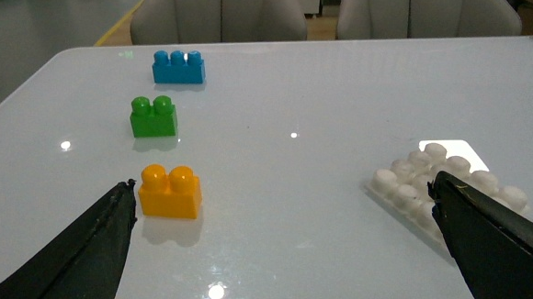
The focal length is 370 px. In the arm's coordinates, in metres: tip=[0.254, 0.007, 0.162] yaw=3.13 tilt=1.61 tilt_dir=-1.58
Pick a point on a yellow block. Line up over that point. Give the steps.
Yellow block: at (169, 191)
Where the gripper would land: below the image
Error right in the image ≈ -0.081 m
Error up in the image ≈ 0.225 m
Image right, in the arm's axes = (cos(yaw), sin(yaw)) = (cos(3.13), sin(3.13)) = (-1.000, 0.012)
Image up, in the arm's axes = (-sin(yaw), cos(yaw)) = (-0.012, -1.000)
Move = error right × image right + error up × image up = -0.081 × (-1.000, 0.012) + 0.225 × (-0.012, -1.000) = (0.078, -0.226) m
Target = tip + move = (0.254, 0.007) + (0.078, -0.226) = (0.332, -0.219) m
Length of the move = √(0.078² + (-0.226)²) = 0.239 m
Lined up to begin with (within 0.02 m)? 0.239 ≥ 0.02, so no
